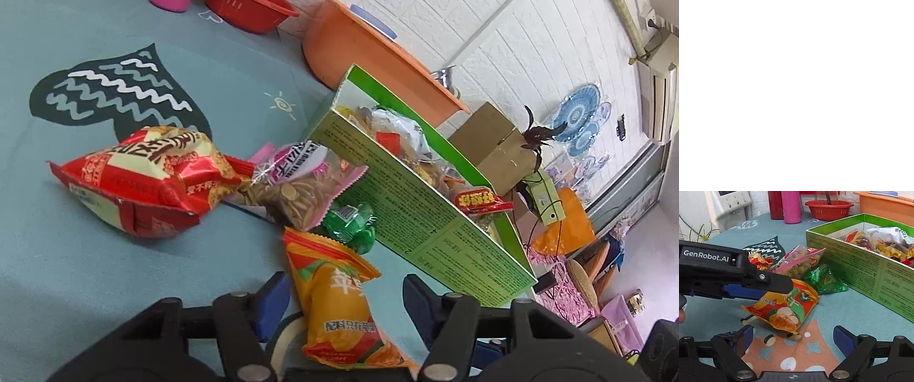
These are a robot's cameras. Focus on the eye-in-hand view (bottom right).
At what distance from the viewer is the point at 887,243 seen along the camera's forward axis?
0.742 ft

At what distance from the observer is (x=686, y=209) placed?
2.173 ft

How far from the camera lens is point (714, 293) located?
176 mm

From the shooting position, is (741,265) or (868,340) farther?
(741,265)

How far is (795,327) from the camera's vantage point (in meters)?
0.163

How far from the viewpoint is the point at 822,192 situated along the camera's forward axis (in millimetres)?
537

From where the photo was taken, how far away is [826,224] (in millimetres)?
277

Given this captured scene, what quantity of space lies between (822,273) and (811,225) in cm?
35.0

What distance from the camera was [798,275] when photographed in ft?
0.786

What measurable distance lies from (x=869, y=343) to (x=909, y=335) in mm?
122

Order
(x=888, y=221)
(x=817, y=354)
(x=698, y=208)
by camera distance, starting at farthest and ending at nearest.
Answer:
(x=698, y=208) → (x=888, y=221) → (x=817, y=354)

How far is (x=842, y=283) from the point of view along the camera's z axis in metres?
0.229

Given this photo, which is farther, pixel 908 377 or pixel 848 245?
pixel 848 245

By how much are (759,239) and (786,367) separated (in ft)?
1.202

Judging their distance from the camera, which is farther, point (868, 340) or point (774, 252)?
point (774, 252)

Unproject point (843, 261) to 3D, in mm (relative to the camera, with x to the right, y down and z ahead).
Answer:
(66, -35, 220)

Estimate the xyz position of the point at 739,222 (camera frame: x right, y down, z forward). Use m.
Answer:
(-0.296, -0.334, 0.769)

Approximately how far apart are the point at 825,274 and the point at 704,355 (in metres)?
0.173

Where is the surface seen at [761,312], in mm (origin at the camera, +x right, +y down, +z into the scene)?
(-38, 28, 174)

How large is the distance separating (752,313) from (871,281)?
0.153 m

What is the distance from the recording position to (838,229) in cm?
30.3

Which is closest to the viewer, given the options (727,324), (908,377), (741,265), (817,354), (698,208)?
(908,377)

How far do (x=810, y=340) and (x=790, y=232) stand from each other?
359mm
